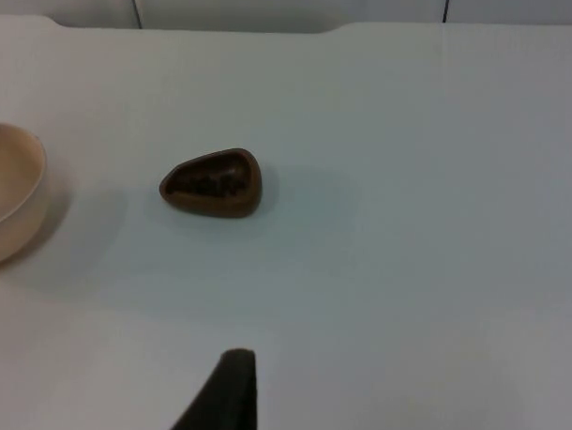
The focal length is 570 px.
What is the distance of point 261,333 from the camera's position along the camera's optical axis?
0.436 metres

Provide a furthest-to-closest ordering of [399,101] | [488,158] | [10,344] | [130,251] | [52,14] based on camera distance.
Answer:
[52,14] > [399,101] > [488,158] > [130,251] > [10,344]

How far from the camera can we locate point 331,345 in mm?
425

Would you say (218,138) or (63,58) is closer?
(218,138)

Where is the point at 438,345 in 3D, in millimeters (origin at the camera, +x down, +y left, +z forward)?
(97, -112, 421)

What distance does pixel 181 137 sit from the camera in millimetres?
599

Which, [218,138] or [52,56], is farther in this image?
[52,56]

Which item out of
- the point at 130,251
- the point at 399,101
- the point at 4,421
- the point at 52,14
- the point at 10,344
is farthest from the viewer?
the point at 52,14

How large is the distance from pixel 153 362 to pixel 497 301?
26.6cm

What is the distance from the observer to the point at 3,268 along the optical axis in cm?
49.4

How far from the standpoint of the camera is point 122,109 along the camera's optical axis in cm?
63.7

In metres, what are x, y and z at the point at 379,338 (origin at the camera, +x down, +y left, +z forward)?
(0.093, -0.070, 0.428)

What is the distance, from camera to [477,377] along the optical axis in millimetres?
402

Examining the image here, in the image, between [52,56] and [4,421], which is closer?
[4,421]

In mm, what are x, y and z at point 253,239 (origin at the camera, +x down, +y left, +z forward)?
(22, 28, 500)

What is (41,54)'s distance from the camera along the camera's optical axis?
722mm

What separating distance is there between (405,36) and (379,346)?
1.409 feet

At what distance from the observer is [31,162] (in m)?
0.506

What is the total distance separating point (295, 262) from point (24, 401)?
22.9 centimetres

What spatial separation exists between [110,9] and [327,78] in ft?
1.051

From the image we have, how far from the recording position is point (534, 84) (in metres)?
0.628

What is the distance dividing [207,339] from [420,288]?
17.2 cm

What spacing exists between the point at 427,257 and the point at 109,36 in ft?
1.669
